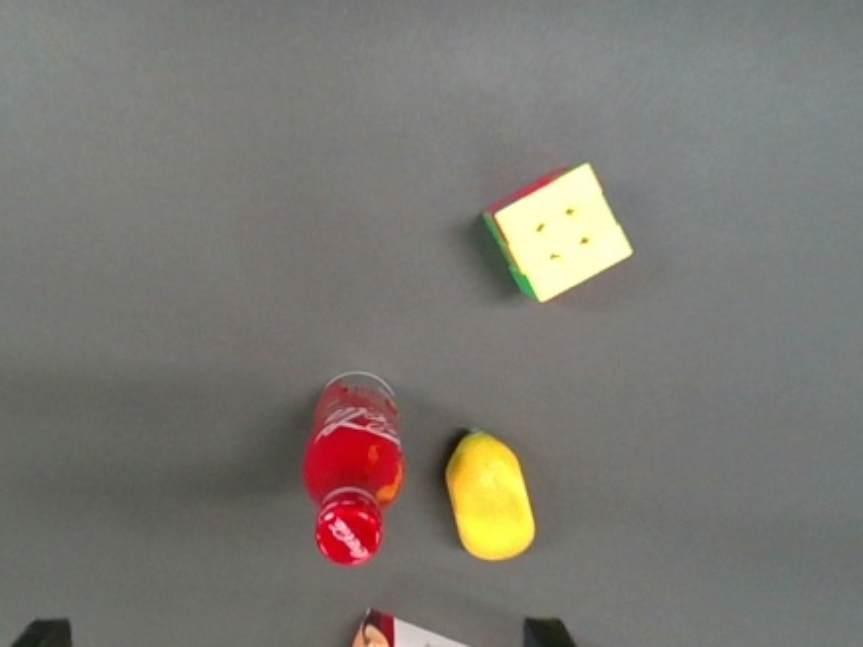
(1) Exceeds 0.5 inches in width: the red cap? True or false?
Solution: True.
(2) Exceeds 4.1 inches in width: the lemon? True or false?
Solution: False.
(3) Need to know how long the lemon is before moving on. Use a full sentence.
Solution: The object referred to as the lemon is roughly 3.2 inches long.
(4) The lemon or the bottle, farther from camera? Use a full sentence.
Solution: Between the lemon and the bottle, the greater distance from the camera belongs to the lemon.
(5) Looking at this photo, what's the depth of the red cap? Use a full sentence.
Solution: Along the camera's viewing axis, the red cap is 12.4 inches out.
